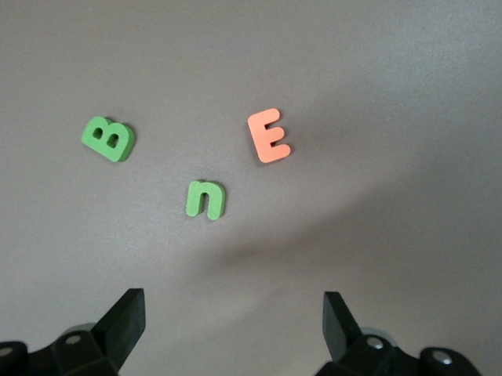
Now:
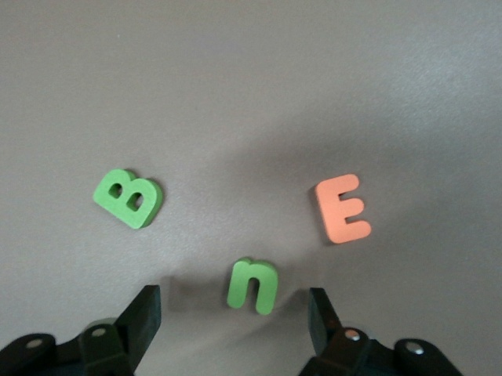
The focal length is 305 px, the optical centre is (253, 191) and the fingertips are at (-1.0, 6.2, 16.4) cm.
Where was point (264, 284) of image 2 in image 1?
[212, 197]
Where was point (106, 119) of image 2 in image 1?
[86, 78]
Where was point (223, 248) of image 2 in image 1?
[182, 173]
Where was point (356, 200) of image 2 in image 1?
[278, 129]
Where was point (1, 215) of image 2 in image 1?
[13, 158]
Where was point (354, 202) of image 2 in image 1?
[277, 130]
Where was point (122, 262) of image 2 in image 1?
[107, 187]
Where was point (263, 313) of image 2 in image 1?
[213, 219]
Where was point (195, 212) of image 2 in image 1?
[160, 147]
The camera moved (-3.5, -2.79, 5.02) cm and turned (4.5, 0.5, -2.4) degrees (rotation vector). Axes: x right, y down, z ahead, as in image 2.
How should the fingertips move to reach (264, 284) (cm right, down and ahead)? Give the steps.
In image 1: (212, 197)
Lens distortion: small
Without the rotation = (212, 197) rotated by (-4.5, -0.5, 2.4) degrees = (208, 219)
Shift in y = 219 − 284 = -65 px
Pixels from centre = 219 − 191 = 28 px
Depth = (focal length × move down − pixels from centre × move ahead) ÷ shift = (305 × (-2.79) − 28 × 5.02) ÷ (-65) = (-850.95 − 140.56) ÷ (-65) = -991.51 ÷ (-65) = 15.3 cm
Right of the camera = (x − centre x) × depth ÷ focal length = (264 − 253) × 15.3 ÷ 305 = 0.6 cm
Down from the camera = (y − centre y) × depth ÷ focal length = (284 − 191) × 15.3 ÷ 305 = 4.7 cm
From the fingertips = (right, down, depth) − fingertips = (0.6, 4.7, 15.3) − (-1.0, 6.2, 16.4) = (1.6, -1.5, -1.1) cm
Between the fingers? maybe
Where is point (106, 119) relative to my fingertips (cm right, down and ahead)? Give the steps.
In image 1: (86, 78)
Lens distortion: small
Without the rotation = (86, 78) rotated by (-4.5, -0.5, 2.4) degrees = (91, 97)
Shift in y = 97 − 119 = -22 px
Pixels from centre = 97 − 191 = -94 px
Depth = (focal length × move down − pixels from centre × move ahead) ÷ shift = (305 × (-2.79) − (-94) × 5.02) ÷ (-22) = (-850.95 − (-471.88)) ÷ (-22) = -379.07 ÷ (-22) = 17.2 cm
Right of the camera = (x − centre x) × depth ÷ focal length = (106 − 253) × 17.2 ÷ 305 = -8.3 cm
Down from the camera = (y − centre y) × depth ÷ focal length = (119 − 191) × 17.2 ÷ 305 = -4.1 cm
From the fingertips = (right, down, depth) − fingertips = (-8.3, -4.1, 17.2) − (-1.0, 6.2, 16.4) = (-7.3, -10.3, 0.8) cm
Between the fingers? no
